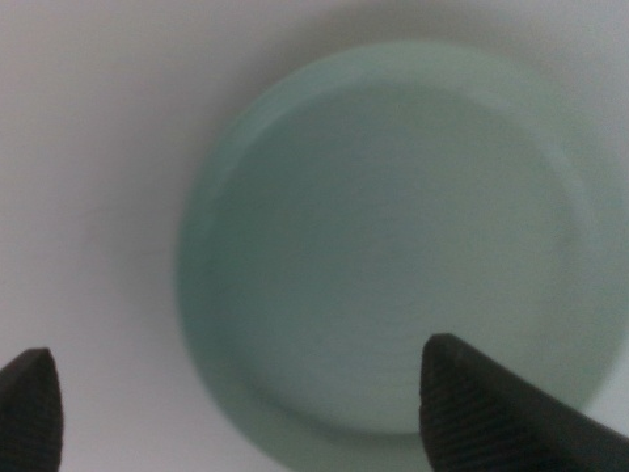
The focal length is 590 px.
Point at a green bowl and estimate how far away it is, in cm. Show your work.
Location: (406, 210)
Edge pixels: (188, 343), (612, 165)
Apparent size = √((612 − 188)² + (343 − 165)²) = 460 px
True size ≈ 18.8 cm
Depth = focal length × true size / apparent size = 590 × 18.8 / 460 = 24.1 cm
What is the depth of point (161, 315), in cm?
24.5
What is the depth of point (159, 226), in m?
0.240
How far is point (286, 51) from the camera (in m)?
0.233
